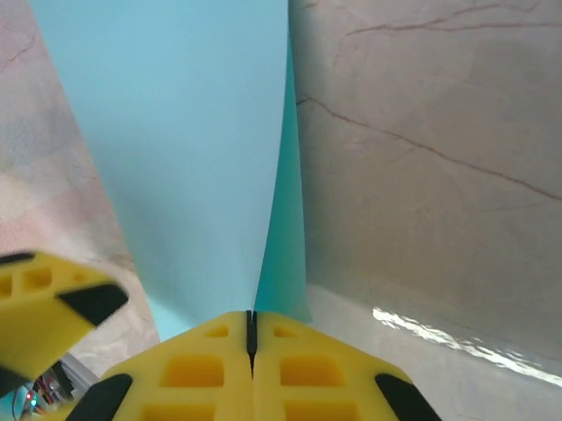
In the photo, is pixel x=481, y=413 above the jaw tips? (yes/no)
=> no
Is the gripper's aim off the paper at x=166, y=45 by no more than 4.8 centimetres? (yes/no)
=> no
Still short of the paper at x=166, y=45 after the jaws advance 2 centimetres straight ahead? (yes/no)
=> yes
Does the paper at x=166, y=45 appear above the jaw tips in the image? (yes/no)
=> yes
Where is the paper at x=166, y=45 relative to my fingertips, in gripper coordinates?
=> 2.1 centimetres left; 6.3 centimetres up; 3.2 centimetres forward
